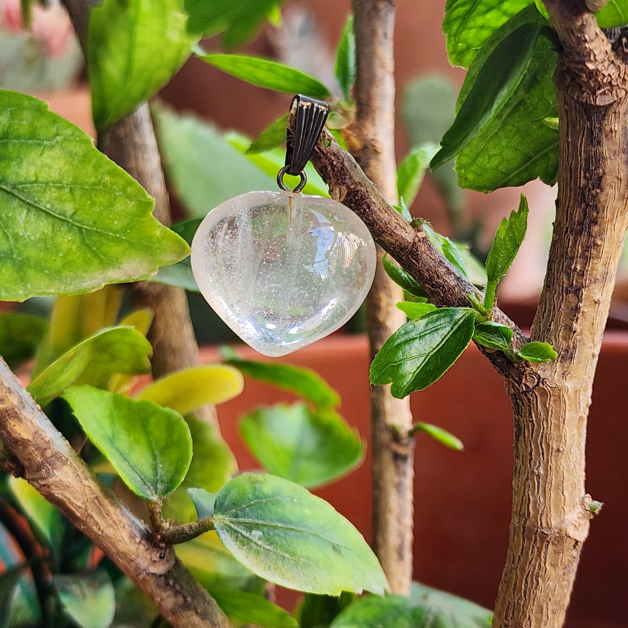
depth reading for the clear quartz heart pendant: 104mm
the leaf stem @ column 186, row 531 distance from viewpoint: 108mm
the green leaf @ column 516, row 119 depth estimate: 109mm
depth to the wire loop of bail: 97mm
